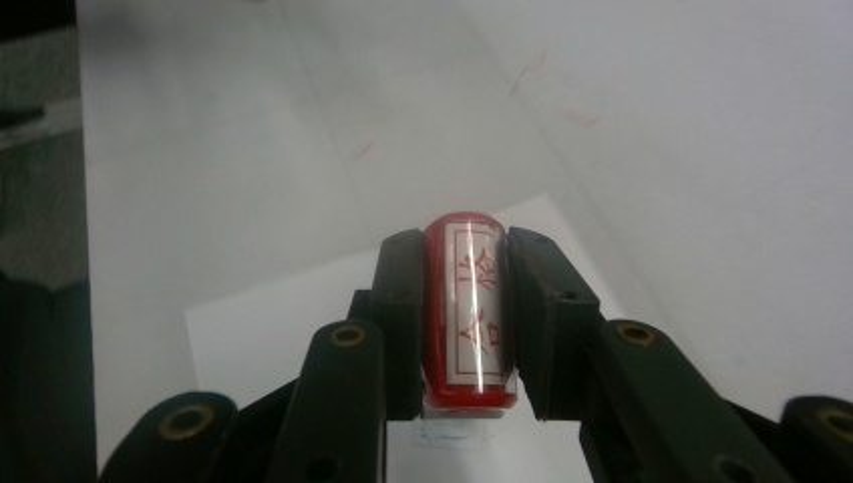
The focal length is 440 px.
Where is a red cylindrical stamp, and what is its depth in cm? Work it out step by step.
Location: (469, 375)
Opposite edges: (469, 212), (469, 411)
Apparent span = 411 - 212 = 199 px
Real span ≈ 4.0 cm
Distance = focal length · real span / apparent span = 440 · 4.0 / 199 = 8.8 cm
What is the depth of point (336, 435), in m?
0.050
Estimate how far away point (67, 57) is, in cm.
106.3
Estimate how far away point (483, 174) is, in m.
0.191
